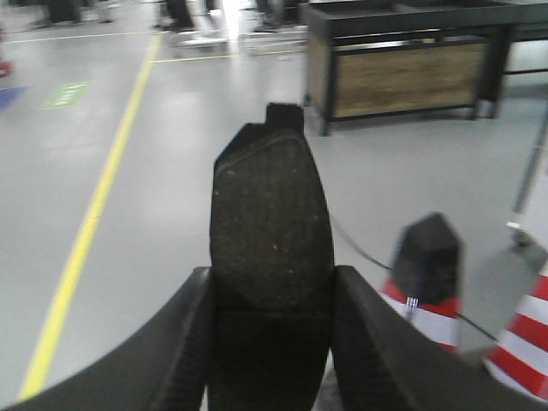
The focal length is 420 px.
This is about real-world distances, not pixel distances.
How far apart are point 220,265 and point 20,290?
6.159 feet

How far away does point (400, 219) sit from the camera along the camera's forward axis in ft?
6.576

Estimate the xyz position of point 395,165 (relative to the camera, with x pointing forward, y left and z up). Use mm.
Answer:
(2480, -713, 155)

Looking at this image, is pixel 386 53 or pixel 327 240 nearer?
pixel 327 240

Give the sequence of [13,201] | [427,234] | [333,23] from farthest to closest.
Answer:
[333,23] → [13,201] → [427,234]

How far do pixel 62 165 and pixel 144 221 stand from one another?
3.077 ft

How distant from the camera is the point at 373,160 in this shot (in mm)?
2543

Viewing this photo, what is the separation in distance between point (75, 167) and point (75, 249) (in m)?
0.883

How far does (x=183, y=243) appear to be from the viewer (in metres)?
1.890

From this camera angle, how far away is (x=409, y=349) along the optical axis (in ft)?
0.253

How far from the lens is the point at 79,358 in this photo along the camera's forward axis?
138.7 cm

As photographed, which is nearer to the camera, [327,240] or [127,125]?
[327,240]

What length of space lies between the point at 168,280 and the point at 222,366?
1.651 m

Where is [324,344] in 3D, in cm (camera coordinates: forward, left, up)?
(11.6, -1.4, -4.2)

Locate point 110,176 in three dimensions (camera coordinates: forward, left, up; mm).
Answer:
(2465, 947, 89)

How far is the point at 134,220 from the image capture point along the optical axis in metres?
2.065

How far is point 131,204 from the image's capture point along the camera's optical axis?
219.8 cm

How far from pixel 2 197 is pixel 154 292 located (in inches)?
50.09

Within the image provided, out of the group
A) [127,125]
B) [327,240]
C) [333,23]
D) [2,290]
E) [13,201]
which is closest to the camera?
[327,240]

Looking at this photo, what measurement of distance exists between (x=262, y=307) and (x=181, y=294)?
0.022 meters

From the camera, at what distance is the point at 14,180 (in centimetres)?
248.6

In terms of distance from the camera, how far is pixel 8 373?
134.1 centimetres
